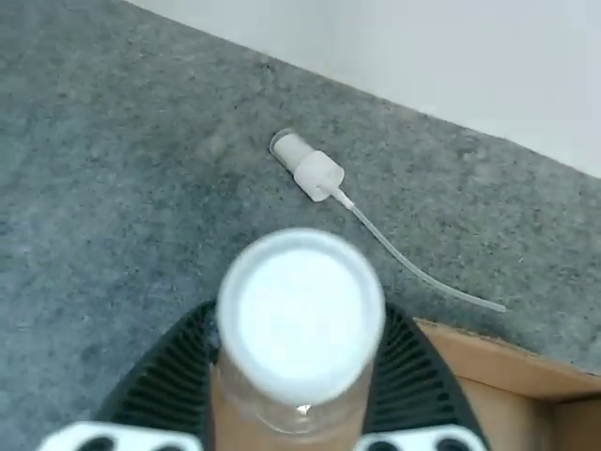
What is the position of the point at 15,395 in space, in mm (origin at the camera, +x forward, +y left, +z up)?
(184, 129, -74)

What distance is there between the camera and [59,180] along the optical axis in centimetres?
23.3

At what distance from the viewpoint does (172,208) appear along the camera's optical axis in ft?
0.747

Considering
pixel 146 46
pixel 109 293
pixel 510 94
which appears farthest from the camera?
pixel 146 46

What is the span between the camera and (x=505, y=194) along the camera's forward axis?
23.2cm

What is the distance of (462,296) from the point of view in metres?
0.206

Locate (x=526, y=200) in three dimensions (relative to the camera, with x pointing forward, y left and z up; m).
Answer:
(0.231, -0.116, 0.014)

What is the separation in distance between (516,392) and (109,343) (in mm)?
181

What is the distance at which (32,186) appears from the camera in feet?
0.758

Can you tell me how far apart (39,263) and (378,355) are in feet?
0.615

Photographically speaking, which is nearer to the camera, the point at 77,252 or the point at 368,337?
the point at 368,337

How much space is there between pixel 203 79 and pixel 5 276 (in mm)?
156

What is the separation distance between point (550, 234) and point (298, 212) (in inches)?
5.22

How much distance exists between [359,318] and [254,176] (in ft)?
0.512

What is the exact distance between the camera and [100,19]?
29.2cm

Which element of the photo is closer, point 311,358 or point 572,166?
point 311,358

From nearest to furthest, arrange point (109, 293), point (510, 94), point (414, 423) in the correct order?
point (414, 423), point (109, 293), point (510, 94)

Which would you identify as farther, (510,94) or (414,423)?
(510,94)

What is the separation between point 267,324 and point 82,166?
196mm

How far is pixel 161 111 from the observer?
0.257 meters

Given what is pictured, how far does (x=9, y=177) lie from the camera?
9.18 inches

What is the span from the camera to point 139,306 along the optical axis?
0.667 feet

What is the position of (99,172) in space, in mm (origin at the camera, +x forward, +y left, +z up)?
(236, 118, 30)
